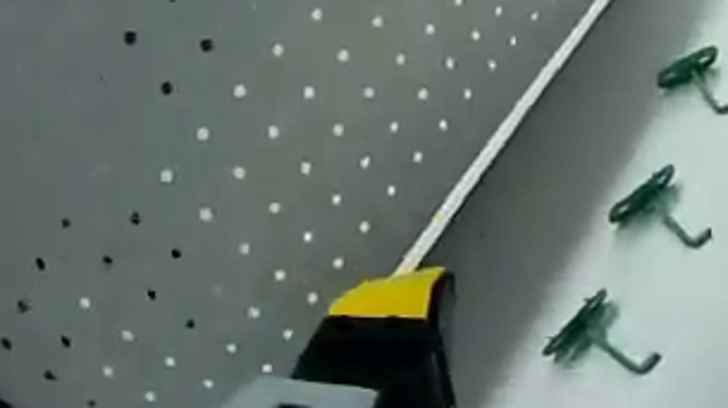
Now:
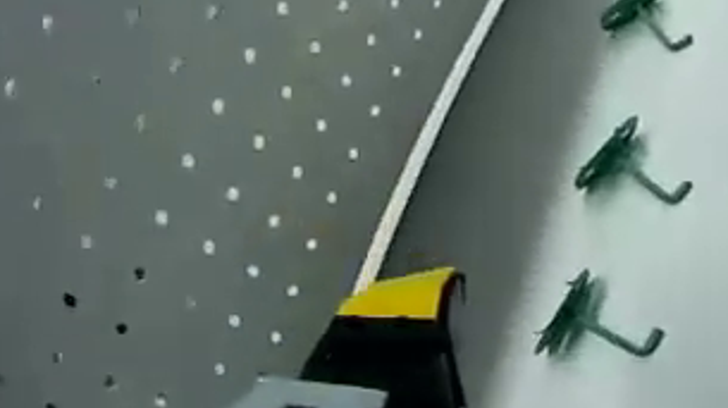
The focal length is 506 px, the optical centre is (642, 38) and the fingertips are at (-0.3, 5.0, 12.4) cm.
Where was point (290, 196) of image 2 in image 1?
[323, 219]
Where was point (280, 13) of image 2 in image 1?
[339, 59]
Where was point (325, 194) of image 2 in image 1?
[358, 223]
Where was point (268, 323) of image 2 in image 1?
[284, 321]
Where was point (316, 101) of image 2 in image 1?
[362, 140]
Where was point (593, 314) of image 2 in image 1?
[603, 330]
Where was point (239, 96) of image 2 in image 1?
[295, 124]
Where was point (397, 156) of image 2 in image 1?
[432, 200]
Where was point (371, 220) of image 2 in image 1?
[399, 251]
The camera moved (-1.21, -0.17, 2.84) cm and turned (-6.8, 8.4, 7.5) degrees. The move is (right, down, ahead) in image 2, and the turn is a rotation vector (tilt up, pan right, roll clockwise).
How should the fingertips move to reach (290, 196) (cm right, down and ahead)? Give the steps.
Match in image 1: (323, 219)
Lens distortion: too large to triangulate
Depth by eye ≈ 17.7 cm
Right of the camera ≈ -15.7 cm
Down from the camera ≈ 7.1 cm
From the fingertips = (right, down, depth) − fingertips = (-15.7, 7.1, 17.7) − (-0.3, 5.0, 12.4) = (-15.4, 2.1, 5.3) cm
Would closing now pinch that exact spot? no
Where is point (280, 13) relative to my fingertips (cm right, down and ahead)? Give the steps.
Match in image 1: (339, 59)
Lens distortion: too large to triangulate
Depth by eye ≈ 17.5 cm
Right of the camera ≈ -15.4 cm
Down from the camera ≈ -1.1 cm
From the fingertips = (right, down, depth) − fingertips = (-15.4, -1.1, 17.5) − (-0.3, 5.0, 12.4) = (-15.1, -6.1, 5.1) cm
Would closing now pinch that exact spot? no
